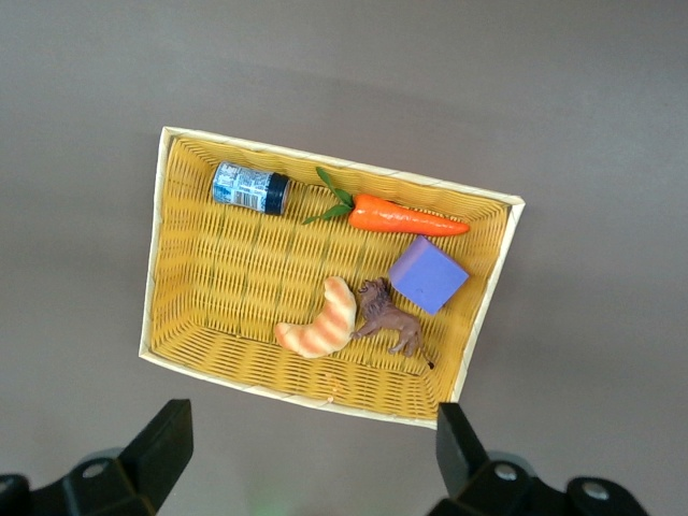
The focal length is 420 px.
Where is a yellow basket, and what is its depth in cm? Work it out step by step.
Pixel: (153, 291)
Edge pixels: (151, 247), (484, 315)
Apparent span = √((484 - 151)² + (315 - 247)²) = 340 px
Real span ≈ 38.1 cm
Distance from the camera = focal length · real span / apparent span = 420 · 38.1 / 340 = 47.1 cm
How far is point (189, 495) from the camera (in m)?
0.627
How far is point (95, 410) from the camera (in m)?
0.599
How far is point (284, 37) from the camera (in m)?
0.471
